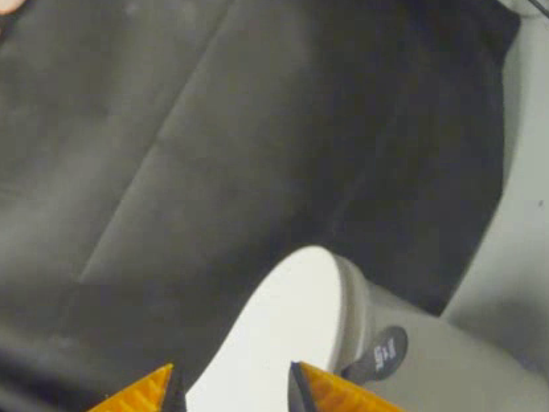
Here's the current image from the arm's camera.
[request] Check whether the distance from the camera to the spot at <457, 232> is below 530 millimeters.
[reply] no
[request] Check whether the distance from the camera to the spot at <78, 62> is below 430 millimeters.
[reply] no
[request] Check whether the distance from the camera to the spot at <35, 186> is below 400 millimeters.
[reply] no
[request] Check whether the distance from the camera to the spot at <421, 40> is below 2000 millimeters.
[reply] yes
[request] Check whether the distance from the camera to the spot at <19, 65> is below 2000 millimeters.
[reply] yes
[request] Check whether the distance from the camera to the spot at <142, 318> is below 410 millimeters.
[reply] no
